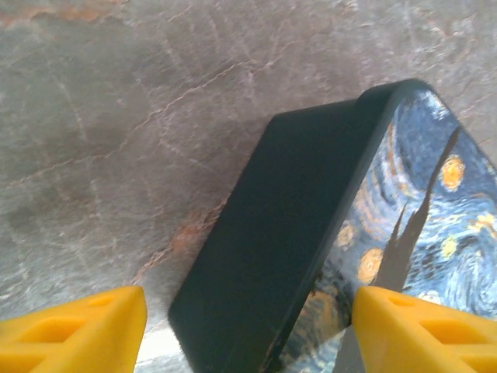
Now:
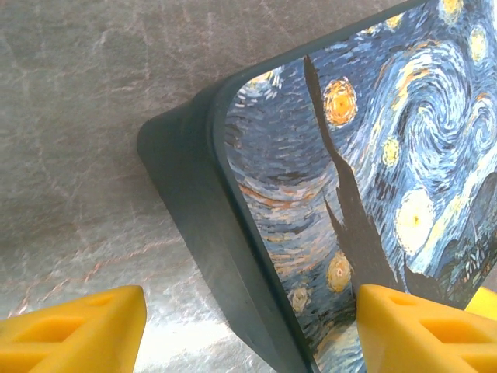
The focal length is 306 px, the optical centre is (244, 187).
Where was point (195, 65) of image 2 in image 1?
[84, 243]
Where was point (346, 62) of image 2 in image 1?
moved
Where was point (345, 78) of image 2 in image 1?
moved
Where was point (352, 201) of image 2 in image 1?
moved
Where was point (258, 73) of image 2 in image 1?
moved
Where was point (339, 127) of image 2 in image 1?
moved
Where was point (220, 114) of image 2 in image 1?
moved
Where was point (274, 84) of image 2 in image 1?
moved
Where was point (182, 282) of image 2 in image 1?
out of view
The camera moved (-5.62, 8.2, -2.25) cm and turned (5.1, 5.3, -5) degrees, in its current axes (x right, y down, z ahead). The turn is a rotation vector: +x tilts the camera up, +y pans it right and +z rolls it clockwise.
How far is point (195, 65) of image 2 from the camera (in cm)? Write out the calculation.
Match in image 1: (84, 243)
Lens distortion: small
With the camera's turn undone = (84, 243) rotated by (-5.1, -5.3, 5) degrees = (36, 259)
Parallax in y = 259 - 65 = 194 px
Pixels from centre = 259 - 187 = 72 px
Depth = (focal length × move down - pixels from centre × move ahead) / parallax = (306 × 8.2 - 72 × (-2.25)) / 194 = (2509.2 - (-162)) / 194 = 2671.2 / 194 = 13.8 cm
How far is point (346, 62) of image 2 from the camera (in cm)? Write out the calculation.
Match in image 1: it moved, so can't triangulate
Estimated depth ≈ 8.1 cm
